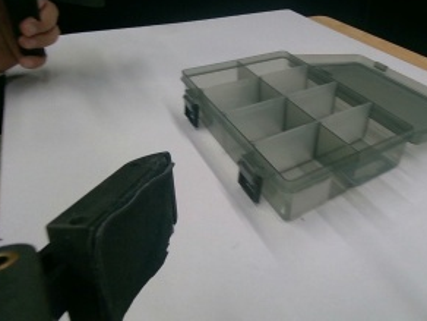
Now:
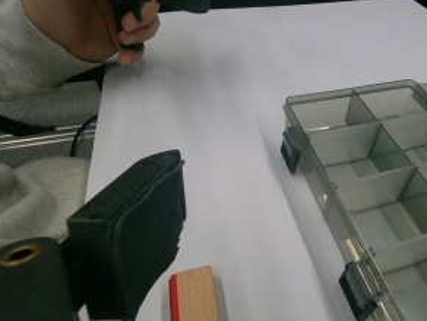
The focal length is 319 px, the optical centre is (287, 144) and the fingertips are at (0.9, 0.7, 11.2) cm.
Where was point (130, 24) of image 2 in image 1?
[30, 28]
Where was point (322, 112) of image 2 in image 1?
[216, 79]
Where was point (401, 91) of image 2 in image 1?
[279, 61]
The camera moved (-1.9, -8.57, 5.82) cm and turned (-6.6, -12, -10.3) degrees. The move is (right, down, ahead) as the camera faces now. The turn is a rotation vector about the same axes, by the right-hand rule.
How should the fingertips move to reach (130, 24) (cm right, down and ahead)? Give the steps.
Match in image 1: (30, 28)
Lens distortion: small
Without the rotation = (30, 28) rotated by (6.6, 12, 10.3) degrees = (140, -34)
Parallax in y = -34 − 24 = -58 px
Pixels from centre = -34 − 144 = -178 px
Depth = (focal length × move down − pixels from centre × move ahead) / parallax = (319 × (-8.57) − (-178) × 5.82) / (-58) = (-2733.83 − (-1035.96)) / (-58) = -1697.87 / (-58) = 29.3 cm
Right of the camera ≈ -14.5 cm
Down from the camera ≈ -11.2 cm
Offset = (right, down, depth) − fingertips = (-14.5, -11.2, 29.3) − (0.9, 0.7, 11.2) = (-15.4, -11.9, 18.1) cm
Would the fingertips close on that exact spot? no
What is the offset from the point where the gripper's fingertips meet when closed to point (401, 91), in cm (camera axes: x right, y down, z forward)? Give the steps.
Match in image 1: (279, 61)
Lens distortion: small
Without the rotation = (279, 61) rotated by (6.6, 12, 10.3) degrees = (367, 24)
Parallax in y = 24 − 91 = -67 px
Pixels from centre = 24 − 144 = -120 px
Depth = (focal length × move down − pixels from centre × move ahead) / parallax = (319 × (-8.57) − (-120) × 5.82) / (-67) = (-2733.83 − (-698.4)) / (-67) = -2035.43 / (-67) = 30.4 cm
Right of the camera = (x − centre x) × depth / focal length = (401 − 287) × 30.4 / 319 = 10.9 cm
Down from the camera = (y − centre y) × depth / focal length = (91 − 144) × 30.4 / 319 = -5.1 cm
Offset = (right, down, depth) − fingertips = (10.9, -5.1, 30.4) − (0.9, 0.7, 11.2) = (10.0, -5.8, 19.2) cm
Would the fingertips close on that exact spot? no
